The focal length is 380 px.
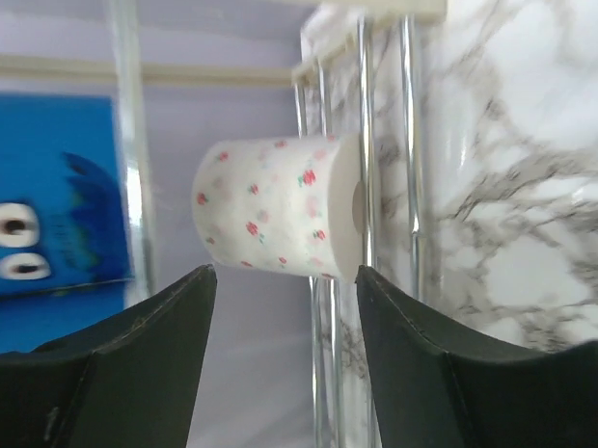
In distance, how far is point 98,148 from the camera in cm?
18.4

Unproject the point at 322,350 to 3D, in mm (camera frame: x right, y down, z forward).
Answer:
(28, 149, 444)

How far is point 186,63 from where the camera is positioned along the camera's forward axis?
0.422 m

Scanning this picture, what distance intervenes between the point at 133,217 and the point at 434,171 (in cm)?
19.2

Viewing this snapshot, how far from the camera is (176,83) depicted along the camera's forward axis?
0.336 metres

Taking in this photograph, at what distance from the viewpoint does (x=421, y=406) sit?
72 mm

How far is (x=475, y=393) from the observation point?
0.050 metres

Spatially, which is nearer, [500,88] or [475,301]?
[500,88]

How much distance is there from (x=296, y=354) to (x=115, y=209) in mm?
340

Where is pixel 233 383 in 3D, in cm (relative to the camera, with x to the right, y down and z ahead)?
(-7.7, 18.8, 44.2)

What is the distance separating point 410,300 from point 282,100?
0.385m

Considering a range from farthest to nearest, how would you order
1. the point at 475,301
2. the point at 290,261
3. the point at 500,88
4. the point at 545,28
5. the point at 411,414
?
the point at 290,261
the point at 475,301
the point at 500,88
the point at 545,28
the point at 411,414

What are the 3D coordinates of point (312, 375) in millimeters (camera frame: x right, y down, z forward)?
(16, 175, 434)

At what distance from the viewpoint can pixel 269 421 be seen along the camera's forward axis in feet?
1.510

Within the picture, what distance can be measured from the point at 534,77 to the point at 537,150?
0.037m

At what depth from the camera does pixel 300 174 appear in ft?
0.802

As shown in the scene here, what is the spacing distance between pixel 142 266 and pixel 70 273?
0.143ft

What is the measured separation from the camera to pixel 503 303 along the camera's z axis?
8.55 inches

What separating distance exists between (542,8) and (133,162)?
0.212 metres

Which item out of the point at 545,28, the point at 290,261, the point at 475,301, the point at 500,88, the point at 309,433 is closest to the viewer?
the point at 545,28

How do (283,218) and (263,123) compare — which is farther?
(263,123)

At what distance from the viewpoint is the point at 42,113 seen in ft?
0.599
